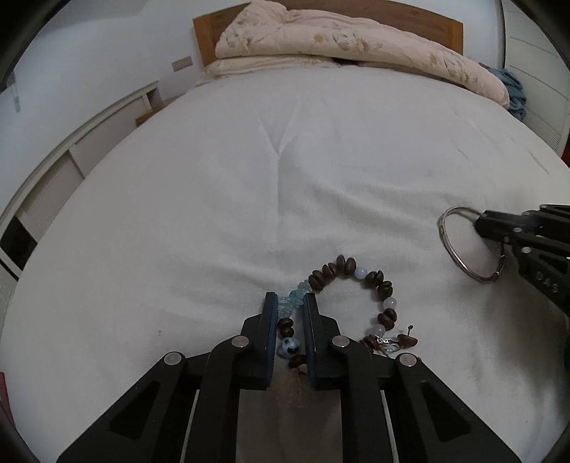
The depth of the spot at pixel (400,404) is 5 centimeters.
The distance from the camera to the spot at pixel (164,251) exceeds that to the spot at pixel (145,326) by 4 centimeters.
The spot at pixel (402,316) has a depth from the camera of 11 centimeters.
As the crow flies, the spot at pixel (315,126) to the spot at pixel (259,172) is 13 centimeters.
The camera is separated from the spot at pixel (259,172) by 21 centimeters.
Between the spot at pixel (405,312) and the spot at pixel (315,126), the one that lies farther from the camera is the spot at pixel (315,126).
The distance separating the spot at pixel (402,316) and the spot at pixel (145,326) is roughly 17 centimeters.
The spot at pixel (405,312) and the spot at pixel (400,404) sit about 7 centimeters from each other.
